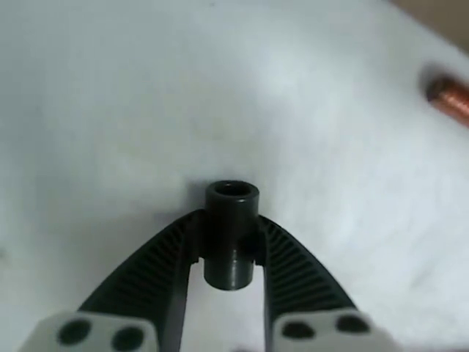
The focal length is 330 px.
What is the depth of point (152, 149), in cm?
13.3
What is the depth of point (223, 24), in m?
0.116
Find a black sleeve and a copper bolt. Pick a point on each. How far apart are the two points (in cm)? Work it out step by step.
Black sleeve: at (232, 237), depth ~ 11.9 cm
Copper bolt: at (448, 97), depth ~ 11.3 cm
Difference in the image plane ~ 8.9 cm
Depth difference = 11.9 - 11.3 = 0.6 cm
Total distance = sqrt(difference in the image plane**2 + depth difference**2) = sqrt(8.9**2 + 0.6**2) = 8.9 cm
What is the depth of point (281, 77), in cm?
12.1
